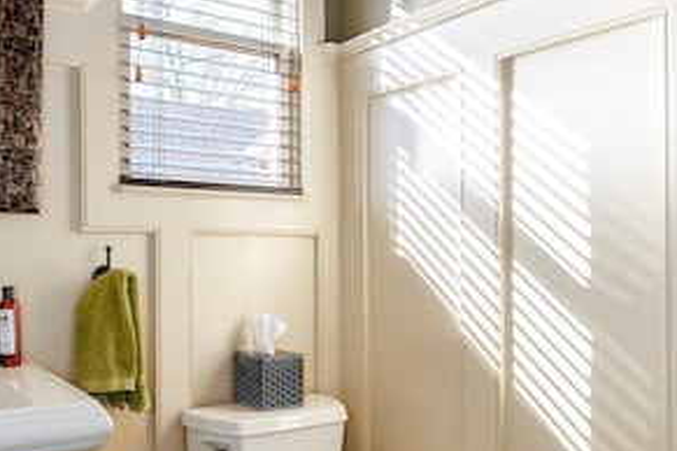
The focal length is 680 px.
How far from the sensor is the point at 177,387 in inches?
72.0

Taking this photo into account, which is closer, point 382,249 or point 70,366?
point 70,366

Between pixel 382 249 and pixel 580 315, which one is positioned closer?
pixel 580 315

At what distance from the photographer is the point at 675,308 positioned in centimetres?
147

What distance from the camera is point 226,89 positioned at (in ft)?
6.54

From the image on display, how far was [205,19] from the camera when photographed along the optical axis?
1947 mm

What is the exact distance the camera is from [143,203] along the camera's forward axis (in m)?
1.77

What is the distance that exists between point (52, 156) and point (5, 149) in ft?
0.42

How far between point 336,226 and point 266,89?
0.48 m

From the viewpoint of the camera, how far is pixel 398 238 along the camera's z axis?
6.65 ft

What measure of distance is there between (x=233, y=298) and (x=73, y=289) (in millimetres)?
486

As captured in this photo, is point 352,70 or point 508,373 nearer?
point 508,373

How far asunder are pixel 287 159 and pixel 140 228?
55 cm

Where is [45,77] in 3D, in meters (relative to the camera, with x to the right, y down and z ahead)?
(-0.74, -0.38, 1.63)

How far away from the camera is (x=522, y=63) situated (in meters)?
1.74

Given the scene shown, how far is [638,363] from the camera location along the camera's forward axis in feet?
5.03

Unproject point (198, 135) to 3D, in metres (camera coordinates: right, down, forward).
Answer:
(-0.40, -0.26, 1.92)

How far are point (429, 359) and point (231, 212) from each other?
2.21 feet

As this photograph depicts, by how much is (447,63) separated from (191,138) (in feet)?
2.33

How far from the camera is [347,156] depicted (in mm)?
2187

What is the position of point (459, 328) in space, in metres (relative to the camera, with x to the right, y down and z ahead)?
(0.29, 0.27, 1.85)
